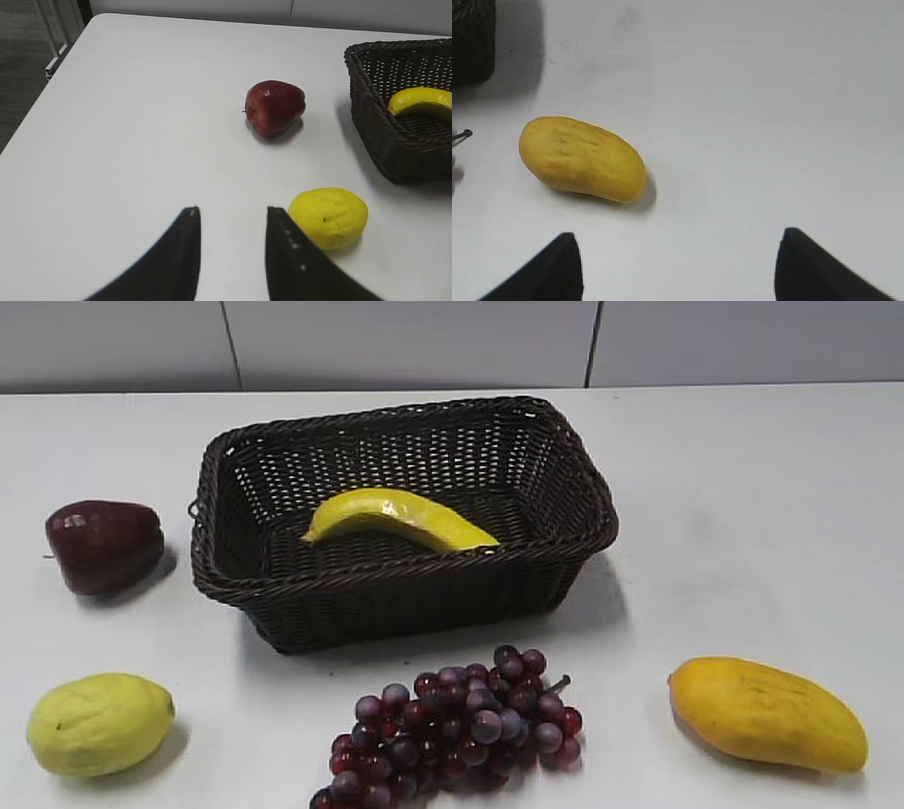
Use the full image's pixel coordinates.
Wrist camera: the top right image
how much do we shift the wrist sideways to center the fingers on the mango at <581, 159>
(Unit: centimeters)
left 7.5 centimeters
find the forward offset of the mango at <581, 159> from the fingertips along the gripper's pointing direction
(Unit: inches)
7.7 inches
